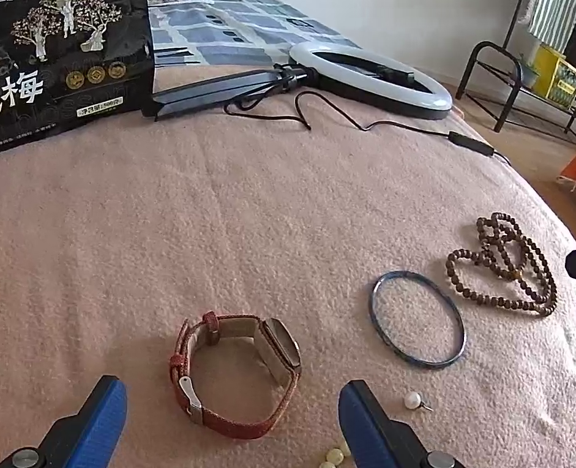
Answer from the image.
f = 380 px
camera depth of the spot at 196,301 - 19.5 cm
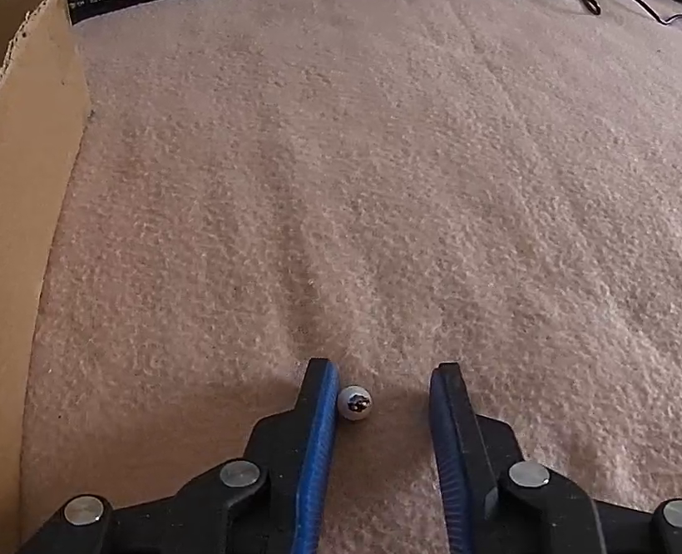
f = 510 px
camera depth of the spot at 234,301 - 13.9 cm
